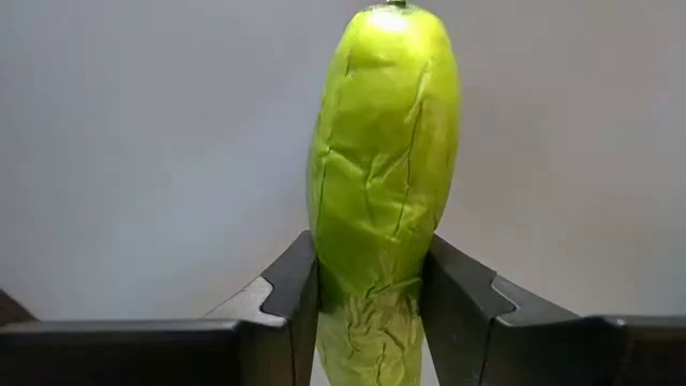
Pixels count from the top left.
Q1. Need to know if the cucumber at 383,171 is further from the camera than the surface at 647,202. Return JSON.
A1. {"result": false}

Q2. Say the depth of the surface at 339,135. Measure in cm. Return JSON.
A2. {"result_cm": 7.3}

Q3. Is it the case that the surface at 466,331 is closer to the camera than the surface at 182,181? Return JSON.
A3. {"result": true}

Q4. Let me know the depth of the surface at 390,112. Measure in cm. Return JSON.
A4. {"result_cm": 6.8}

